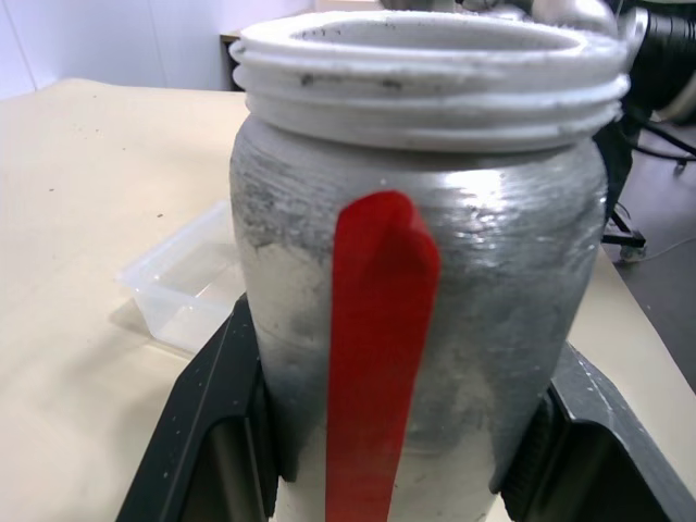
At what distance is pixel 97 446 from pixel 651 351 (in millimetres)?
299

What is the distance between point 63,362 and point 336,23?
247 millimetres

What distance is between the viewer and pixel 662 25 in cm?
25.8

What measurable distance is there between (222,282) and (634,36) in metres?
0.301

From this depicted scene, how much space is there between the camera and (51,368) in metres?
0.230

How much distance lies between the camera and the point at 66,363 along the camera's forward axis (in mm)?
233

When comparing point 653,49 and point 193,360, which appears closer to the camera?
point 193,360

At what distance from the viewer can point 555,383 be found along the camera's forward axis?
6.4cm

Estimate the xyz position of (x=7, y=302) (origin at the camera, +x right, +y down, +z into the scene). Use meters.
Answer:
(-0.221, 0.026, 0.274)

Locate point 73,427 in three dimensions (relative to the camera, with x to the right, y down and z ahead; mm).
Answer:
(-130, 79, 201)

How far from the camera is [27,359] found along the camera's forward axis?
0.772 ft

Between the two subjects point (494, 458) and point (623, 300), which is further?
point (623, 300)

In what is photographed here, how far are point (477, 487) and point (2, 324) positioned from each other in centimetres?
30.0

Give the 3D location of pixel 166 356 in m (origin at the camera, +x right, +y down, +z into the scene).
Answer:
(-0.101, 0.052, 0.239)

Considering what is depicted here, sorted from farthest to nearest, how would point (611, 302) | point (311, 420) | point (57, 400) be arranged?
1. point (611, 302)
2. point (57, 400)
3. point (311, 420)

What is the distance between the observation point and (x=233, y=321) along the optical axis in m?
0.075

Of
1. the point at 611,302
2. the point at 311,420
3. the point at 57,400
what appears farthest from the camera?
the point at 611,302

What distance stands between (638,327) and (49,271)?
0.398 m

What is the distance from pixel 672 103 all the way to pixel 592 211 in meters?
0.299

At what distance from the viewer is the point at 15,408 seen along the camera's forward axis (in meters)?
0.210

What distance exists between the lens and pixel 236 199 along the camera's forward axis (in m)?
0.060

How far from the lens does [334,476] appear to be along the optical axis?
6.2 cm

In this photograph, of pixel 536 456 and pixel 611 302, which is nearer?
pixel 536 456
